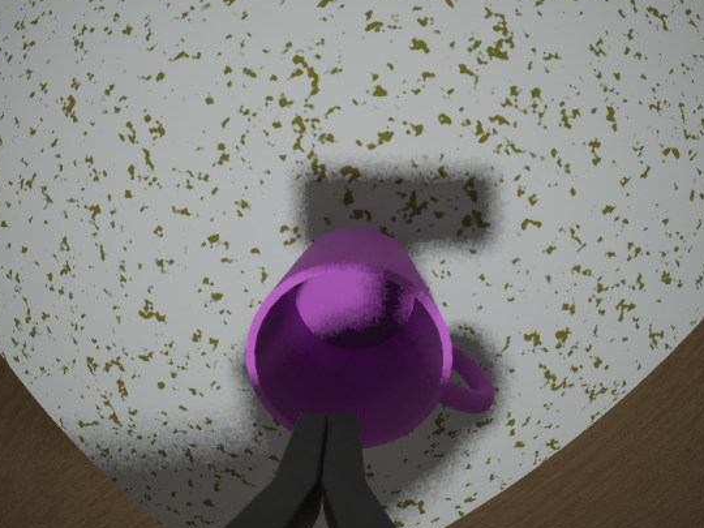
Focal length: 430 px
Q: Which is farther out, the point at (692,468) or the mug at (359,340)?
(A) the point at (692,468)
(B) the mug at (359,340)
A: A
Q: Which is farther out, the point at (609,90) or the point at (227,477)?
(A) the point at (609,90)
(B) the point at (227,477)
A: B
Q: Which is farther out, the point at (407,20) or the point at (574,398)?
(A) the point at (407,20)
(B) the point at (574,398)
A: B
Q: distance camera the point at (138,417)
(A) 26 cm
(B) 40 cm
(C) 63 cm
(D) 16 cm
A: A
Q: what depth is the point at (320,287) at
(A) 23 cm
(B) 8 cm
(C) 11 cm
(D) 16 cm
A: A
